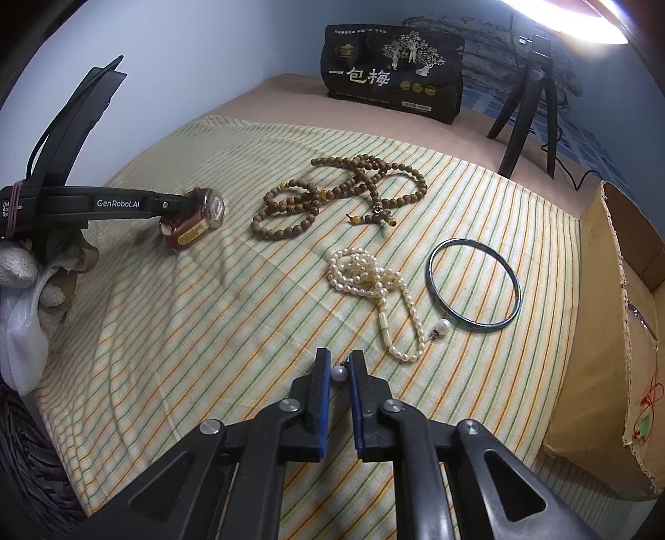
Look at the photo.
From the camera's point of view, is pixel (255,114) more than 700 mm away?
no
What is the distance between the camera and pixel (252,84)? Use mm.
437 mm
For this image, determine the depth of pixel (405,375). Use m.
0.121 m
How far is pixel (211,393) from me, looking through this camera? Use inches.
4.7 in
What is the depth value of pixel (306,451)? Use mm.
64 mm
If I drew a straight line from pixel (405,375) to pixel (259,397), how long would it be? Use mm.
75 mm
